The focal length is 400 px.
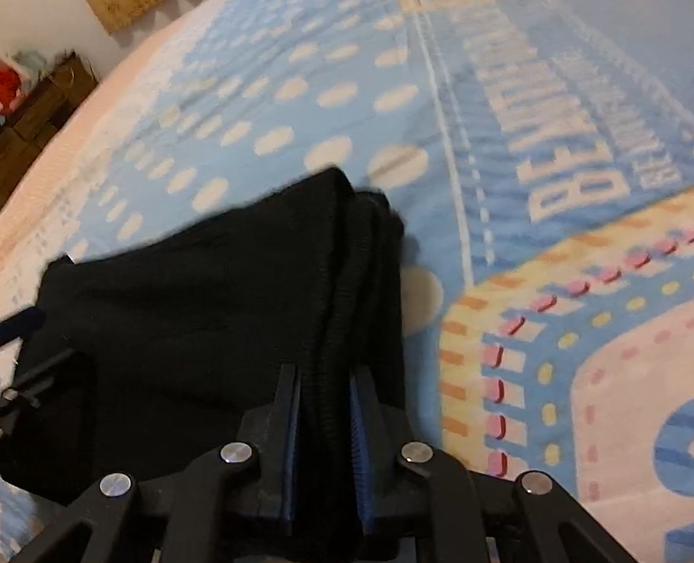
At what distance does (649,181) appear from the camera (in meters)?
0.12

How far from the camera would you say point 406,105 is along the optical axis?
223 millimetres

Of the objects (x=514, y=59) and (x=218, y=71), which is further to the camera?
(x=218, y=71)

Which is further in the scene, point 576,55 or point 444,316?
point 576,55

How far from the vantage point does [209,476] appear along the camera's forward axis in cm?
6.6

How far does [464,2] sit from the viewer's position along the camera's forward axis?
286 millimetres

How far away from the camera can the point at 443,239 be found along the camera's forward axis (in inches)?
6.40

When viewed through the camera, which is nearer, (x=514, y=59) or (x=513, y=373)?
(x=513, y=373)

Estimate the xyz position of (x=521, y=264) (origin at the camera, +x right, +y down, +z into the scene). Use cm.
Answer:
(6.6, -0.6, 13.9)

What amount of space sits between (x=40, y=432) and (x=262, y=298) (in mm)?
158

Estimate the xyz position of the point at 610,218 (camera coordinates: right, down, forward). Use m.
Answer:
(0.101, -0.023, 0.125)

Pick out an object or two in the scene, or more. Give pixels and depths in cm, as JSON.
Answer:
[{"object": "brown dresser", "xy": [14, 140], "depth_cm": 139.3}, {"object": "bedspread", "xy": [606, 153], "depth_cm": 13.9}, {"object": "pants", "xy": [220, 294], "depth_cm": 15.2}]

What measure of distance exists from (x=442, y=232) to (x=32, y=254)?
0.49m

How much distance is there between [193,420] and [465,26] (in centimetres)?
32.3

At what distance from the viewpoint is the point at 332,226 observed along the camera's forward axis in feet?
0.46

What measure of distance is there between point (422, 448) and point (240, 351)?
3.19 inches

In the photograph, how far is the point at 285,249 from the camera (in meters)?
0.15

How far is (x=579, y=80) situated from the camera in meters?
0.17
